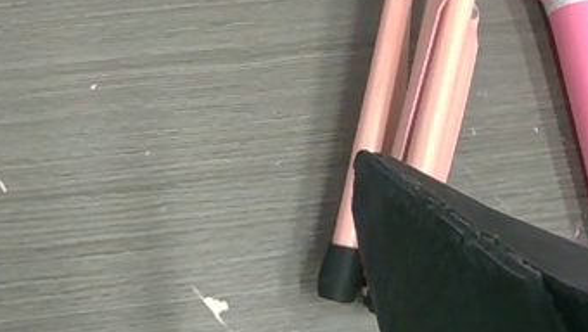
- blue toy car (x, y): not visible
- viewer distance to point (x=151, y=130) (centimeters): 38.5
